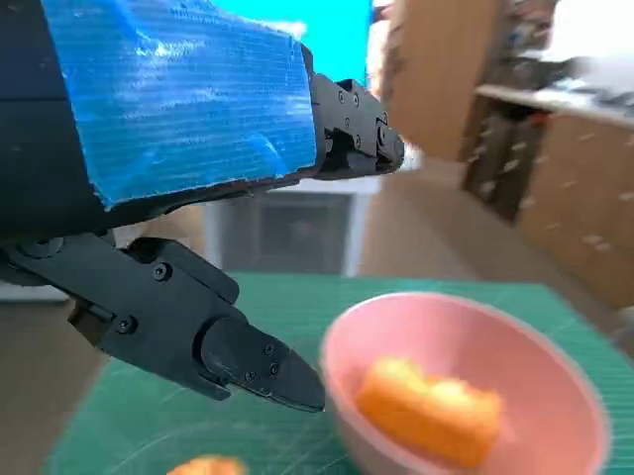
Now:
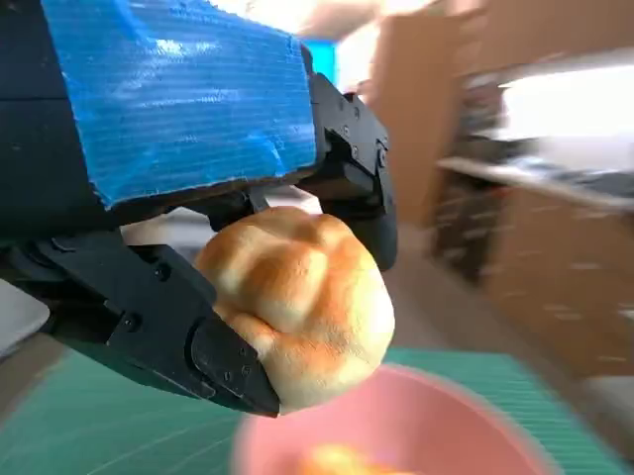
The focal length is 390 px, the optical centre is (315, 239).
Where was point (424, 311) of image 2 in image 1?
[459, 244]
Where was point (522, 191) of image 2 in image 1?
[566, 118]
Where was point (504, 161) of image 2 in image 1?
[550, 85]
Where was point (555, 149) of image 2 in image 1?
[608, 68]
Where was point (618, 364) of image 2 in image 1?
out of view
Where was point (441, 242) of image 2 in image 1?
[477, 175]
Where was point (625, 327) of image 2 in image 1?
out of view
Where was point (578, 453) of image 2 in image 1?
[605, 368]
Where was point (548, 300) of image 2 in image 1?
[588, 232]
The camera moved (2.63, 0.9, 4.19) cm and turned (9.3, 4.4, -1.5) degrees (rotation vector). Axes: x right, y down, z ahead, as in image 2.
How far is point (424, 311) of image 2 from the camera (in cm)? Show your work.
Match in image 1: (459, 244)
Lens distortion: small
Corrected for the turn = (459, 244) rotated by (-9.3, -4.4, 1.5) degrees = (427, 310)
Parallax in x = 427 - 424 = 3 px, too small to triangulate
Depth by eye ~ 220.1 cm
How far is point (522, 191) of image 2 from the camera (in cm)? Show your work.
Match in image 1: (566, 118)
Lens distortion: small
Corrected for the turn = (566, 118) rotated by (-9.3, -4.4, 1.5) degrees = (520, 194)
Parallax in y = 194 - 191 = 3 px, too small to triangulate
Depth by eye ~ 217.3 cm
